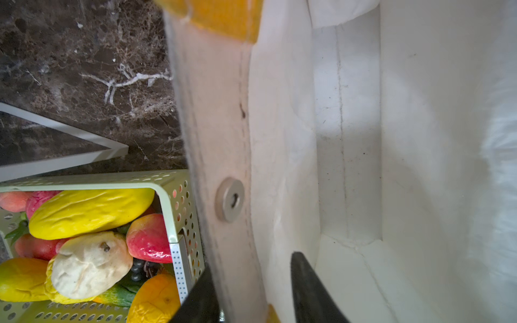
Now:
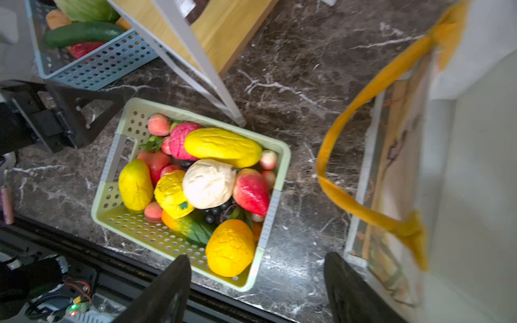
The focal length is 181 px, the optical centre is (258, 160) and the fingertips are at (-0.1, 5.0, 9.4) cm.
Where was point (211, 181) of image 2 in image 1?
[80, 274]
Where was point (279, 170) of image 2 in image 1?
[163, 218]
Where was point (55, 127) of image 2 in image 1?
out of view
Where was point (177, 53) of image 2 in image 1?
out of view
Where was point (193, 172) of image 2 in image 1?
[55, 272]
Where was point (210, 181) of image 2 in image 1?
[80, 274]
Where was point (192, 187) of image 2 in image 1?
[63, 289]
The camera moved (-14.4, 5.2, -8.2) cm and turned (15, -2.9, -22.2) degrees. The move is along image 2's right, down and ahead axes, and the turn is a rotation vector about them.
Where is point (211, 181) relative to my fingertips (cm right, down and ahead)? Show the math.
Match in image 1: (80, 274)
Lens distortion: small
Corrected for the turn = (80, 274) rotated by (-15, 2.9, 22.2) degrees = (29, 252)
Shift in x = 29 - 211 = -182 px
Pixels from centre = 29 - 258 = -229 px
Depth = (focal length * move right - pixels from centre * move ahead) / shift = (181 * (-14.4) - (-229) * (-8.2)) / (-182) = (-2606.4 - 1877.8) / (-182) = -4484.2 / (-182) = 24.6 cm
Right of the camera ~ -6.4 cm
Down from the camera ~ 2.7 cm
Offset = (right, down, depth) - fingertips = (-6.4, 2.7, 24.6) - (-0.1, 5.0, 9.4) = (-6.3, -2.3, 15.2) cm
If I closed now, would that point be between the fingertips? no
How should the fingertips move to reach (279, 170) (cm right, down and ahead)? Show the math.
Match in image 1: (163, 218)
Lens distortion: small
Corrected for the turn = (163, 218) rotated by (-15, 2.9, 22.2) degrees = (141, 228)
Shift in x = 141 - 279 = -138 px
Pixels from centre = 141 - 258 = -117 px
Depth = (focal length * move right - pixels from centre * move ahead) / shift = (181 * (-14.4) - (-117) * (-8.2)) / (-138) = (-2606.4 - 959.4) / (-138) = -3565.8 / (-138) = 25.8 cm
Right of the camera = (x - centre x) * depth / focal length = (279 - 258) * 25.8 / 181 = 3.0 cm
Down from the camera = (y - centre y) * depth / focal length = (170 - 160) * 25.8 / 181 = 1.4 cm
Offset = (right, down, depth) - fingertips = (3.0, 1.4, 25.8) - (-0.1, 5.0, 9.4) = (3.1, -3.6, 16.4) cm
If I closed now, would that point be between the fingertips? no
